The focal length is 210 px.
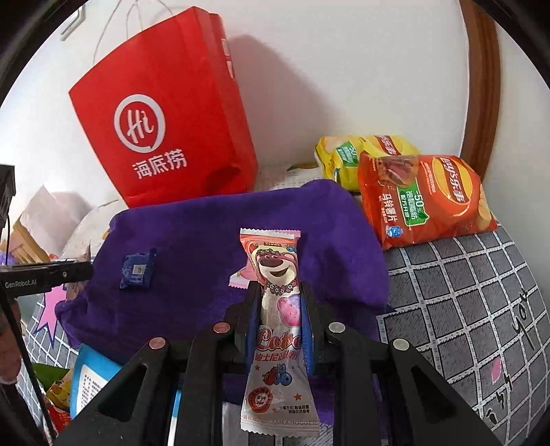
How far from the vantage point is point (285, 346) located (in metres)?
0.09

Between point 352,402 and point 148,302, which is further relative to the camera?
point 148,302

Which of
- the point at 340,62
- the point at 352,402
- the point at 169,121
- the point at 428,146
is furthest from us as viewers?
the point at 428,146

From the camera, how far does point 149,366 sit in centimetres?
4.9

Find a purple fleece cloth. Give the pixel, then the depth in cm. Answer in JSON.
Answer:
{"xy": [206, 239], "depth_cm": 23.8}

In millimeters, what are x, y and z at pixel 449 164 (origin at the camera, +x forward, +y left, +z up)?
(180, -202, 82)

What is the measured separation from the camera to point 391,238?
18.1 cm

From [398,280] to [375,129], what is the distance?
281 millimetres

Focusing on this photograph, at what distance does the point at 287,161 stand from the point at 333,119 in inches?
4.48

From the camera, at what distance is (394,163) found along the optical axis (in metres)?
0.19

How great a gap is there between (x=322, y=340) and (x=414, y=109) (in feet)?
1.35

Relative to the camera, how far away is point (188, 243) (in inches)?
9.39

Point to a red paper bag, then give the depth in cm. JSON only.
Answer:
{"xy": [165, 120], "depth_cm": 19.6}

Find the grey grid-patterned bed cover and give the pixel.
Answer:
(457,302)

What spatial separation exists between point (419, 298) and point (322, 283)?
0.09m

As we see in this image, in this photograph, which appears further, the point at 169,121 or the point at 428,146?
the point at 428,146

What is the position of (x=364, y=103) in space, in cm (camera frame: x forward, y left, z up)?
(28.7, -14.5, 22.0)

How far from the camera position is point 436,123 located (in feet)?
0.95

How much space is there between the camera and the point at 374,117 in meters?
0.30

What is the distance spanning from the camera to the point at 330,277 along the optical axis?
0.562 ft

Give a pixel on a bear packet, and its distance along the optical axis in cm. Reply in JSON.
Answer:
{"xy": [277, 321], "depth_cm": 9.9}
